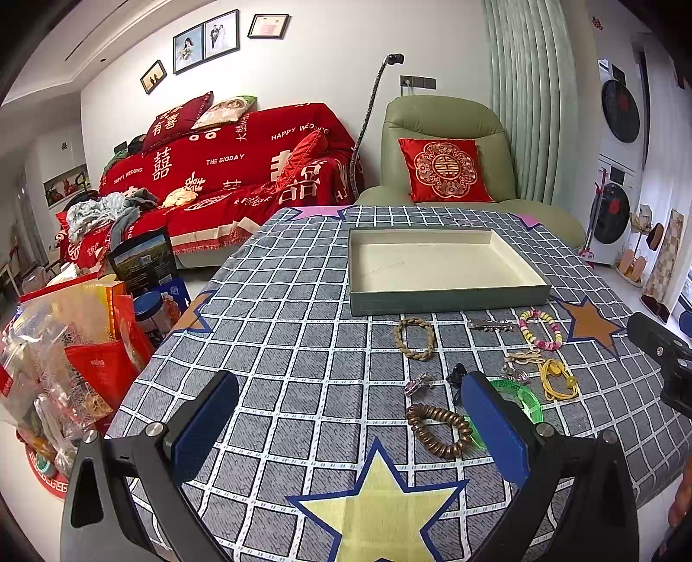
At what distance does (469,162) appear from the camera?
3.607 ft

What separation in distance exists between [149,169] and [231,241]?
1.405 meters

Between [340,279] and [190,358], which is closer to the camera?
[190,358]

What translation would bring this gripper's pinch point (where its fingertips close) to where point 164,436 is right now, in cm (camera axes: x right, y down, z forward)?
(-5.6, 0.8, -7.2)

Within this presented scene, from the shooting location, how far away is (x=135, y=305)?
45.1cm

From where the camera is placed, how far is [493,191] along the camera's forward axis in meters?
1.179

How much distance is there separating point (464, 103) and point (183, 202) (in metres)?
1.850

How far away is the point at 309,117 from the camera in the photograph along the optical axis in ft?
4.666

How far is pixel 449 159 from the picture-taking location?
43.32 inches

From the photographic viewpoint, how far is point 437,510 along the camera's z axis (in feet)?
0.457

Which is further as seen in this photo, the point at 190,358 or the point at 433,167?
the point at 433,167

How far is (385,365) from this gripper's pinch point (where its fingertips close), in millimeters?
140

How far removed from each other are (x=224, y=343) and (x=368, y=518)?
24.6cm

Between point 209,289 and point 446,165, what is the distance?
116.0 cm

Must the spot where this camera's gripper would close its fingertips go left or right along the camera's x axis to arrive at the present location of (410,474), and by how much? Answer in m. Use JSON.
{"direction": "right", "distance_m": 0.047}

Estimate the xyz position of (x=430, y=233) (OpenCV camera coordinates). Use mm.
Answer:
(152, -117, 477)

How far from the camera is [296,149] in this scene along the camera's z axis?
1158 mm

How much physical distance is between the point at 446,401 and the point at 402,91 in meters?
1.979

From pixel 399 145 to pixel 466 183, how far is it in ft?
1.332

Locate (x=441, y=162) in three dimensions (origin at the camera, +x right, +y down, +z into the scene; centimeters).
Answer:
(44.1, -63.7, 110.3)

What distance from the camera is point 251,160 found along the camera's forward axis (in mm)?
1518

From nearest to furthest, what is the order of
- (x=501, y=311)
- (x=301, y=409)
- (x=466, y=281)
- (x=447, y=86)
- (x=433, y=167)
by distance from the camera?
(x=301, y=409) < (x=501, y=311) < (x=466, y=281) < (x=433, y=167) < (x=447, y=86)

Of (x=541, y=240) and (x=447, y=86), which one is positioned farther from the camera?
(x=447, y=86)

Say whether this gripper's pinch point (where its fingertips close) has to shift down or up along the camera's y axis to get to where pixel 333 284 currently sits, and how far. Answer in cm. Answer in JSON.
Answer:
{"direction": "up", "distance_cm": 5.1}

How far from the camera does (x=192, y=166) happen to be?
153.6 centimetres

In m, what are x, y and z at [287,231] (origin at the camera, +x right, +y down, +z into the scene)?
(-0.134, -0.141, 0.563)

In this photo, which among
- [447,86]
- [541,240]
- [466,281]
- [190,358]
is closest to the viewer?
[190,358]
